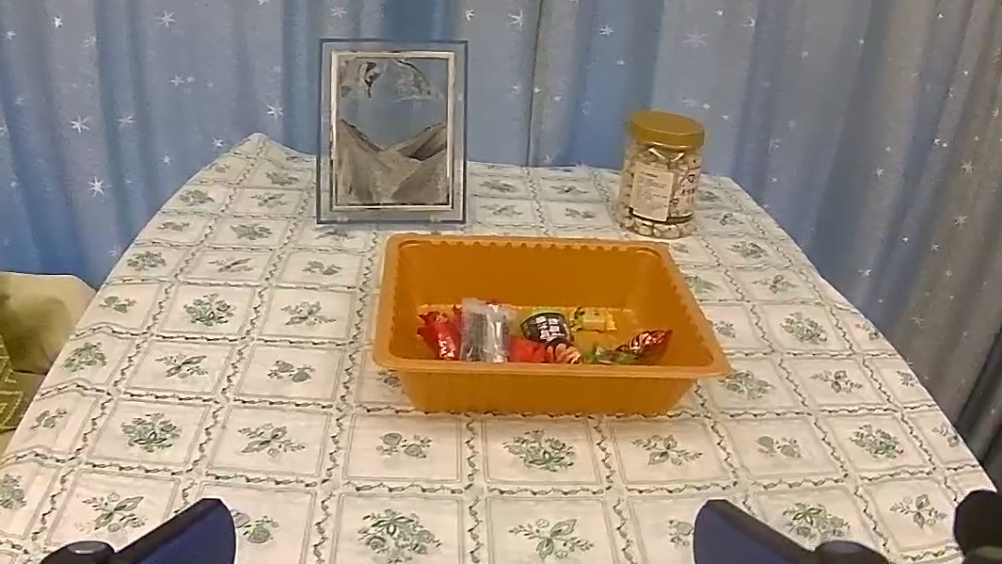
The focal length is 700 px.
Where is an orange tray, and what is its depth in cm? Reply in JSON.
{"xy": [549, 389], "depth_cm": 53.4}
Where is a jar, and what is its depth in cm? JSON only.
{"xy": [659, 173], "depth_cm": 80.9}
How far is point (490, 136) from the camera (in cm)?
103.1
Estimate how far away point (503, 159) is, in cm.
105.2
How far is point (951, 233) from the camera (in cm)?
123.5
